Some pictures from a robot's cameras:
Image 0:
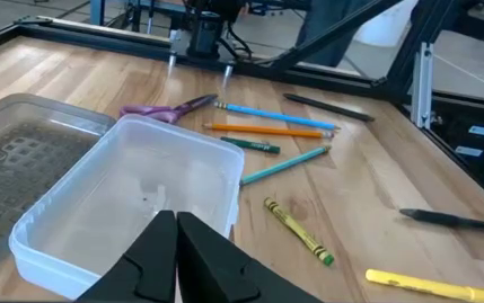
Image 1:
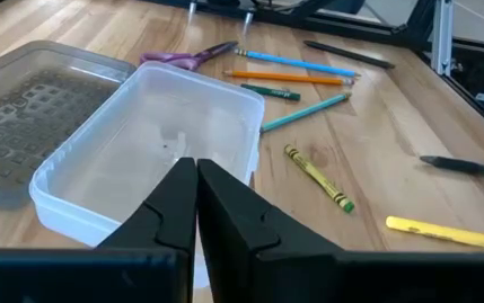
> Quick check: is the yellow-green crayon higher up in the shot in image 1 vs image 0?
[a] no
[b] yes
[b] yes
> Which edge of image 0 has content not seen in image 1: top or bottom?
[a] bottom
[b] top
[b] top
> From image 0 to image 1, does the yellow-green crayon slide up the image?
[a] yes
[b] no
[a] yes
